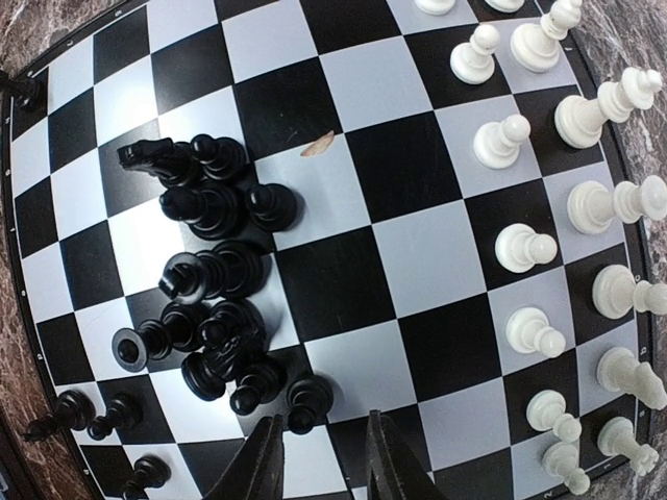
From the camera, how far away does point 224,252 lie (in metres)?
0.108

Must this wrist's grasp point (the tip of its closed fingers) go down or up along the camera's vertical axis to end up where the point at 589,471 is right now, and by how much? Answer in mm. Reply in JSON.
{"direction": "down", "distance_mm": 44}

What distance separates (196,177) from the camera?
0.386 ft

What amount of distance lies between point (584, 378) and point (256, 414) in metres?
0.124

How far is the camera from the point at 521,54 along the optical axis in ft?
0.333

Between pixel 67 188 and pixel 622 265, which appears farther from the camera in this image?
pixel 67 188

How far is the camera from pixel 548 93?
0.343 ft

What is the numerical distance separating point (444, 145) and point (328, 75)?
0.046m

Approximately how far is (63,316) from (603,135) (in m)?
0.235

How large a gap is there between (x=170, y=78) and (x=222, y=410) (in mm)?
128

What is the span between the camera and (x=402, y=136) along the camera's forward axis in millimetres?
111

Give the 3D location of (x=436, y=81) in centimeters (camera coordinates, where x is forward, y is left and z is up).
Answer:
(10.9, -3.9, 5.8)

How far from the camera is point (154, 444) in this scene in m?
0.123

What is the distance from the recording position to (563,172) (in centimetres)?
10.5

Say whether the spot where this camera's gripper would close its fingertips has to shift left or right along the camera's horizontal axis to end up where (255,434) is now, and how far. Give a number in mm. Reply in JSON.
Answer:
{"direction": "left", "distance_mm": 17}

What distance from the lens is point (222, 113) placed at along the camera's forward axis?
0.117 meters

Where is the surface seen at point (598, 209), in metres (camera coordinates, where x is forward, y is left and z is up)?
(0.094, -0.091, 0.013)

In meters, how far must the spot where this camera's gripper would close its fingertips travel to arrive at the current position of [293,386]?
0.022

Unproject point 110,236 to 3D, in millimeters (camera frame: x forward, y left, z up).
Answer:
(123, 83, 5)

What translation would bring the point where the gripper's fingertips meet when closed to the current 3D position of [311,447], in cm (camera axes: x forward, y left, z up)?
(2.3, 0.5, -1.9)

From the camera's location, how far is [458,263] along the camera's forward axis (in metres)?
0.110

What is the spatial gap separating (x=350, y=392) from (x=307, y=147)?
0.083m

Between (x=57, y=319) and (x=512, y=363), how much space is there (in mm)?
185
